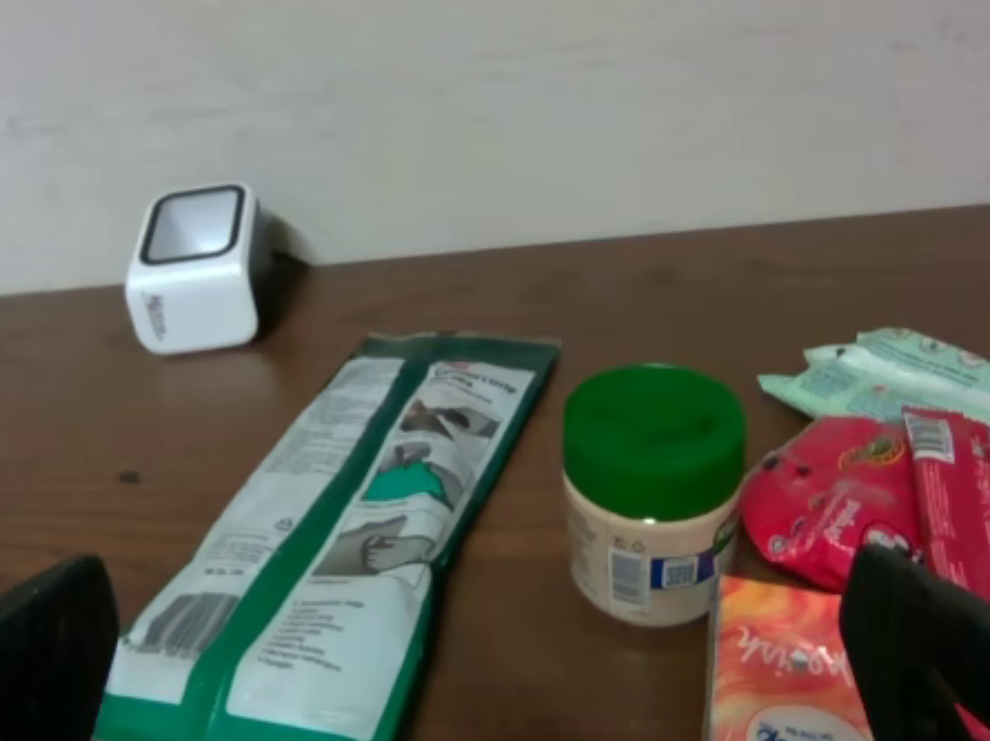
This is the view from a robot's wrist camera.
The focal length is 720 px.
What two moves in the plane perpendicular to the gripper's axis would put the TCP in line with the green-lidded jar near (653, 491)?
Right by 6.1 cm and down by 7.1 cm
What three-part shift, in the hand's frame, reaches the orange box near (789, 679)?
Right by 10.0 cm, down by 11.4 cm and forward by 9.0 cm
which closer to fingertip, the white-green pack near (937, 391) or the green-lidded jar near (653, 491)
The green-lidded jar
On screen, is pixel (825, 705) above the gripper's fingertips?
No
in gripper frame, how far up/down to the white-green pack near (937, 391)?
Down by 8.6 cm
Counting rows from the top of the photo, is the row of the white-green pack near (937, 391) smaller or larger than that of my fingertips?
Smaller
